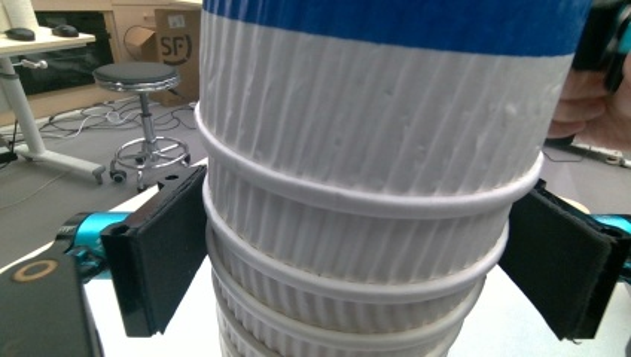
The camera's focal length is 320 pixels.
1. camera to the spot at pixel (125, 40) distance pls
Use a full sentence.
From the viewpoint of this photo, the spot at pixel (125, 40) is 2195 millimeters away.
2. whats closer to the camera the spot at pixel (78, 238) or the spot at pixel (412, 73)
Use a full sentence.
In this photo, of the spot at pixel (78, 238) and the spot at pixel (412, 73), the one closer to the camera is the spot at pixel (412, 73).
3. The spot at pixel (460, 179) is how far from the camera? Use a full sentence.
The distance from the camera to the spot at pixel (460, 179) is 43 millimeters.
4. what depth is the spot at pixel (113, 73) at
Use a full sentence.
Seen from the camera, the spot at pixel (113, 73) lies at a depth of 1227 millimeters.
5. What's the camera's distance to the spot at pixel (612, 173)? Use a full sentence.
The estimated depth of the spot at pixel (612, 173) from the camera is 2031 millimeters.
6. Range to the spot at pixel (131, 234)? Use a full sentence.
The image puts the spot at pixel (131, 234) at a depth of 62 millimeters.
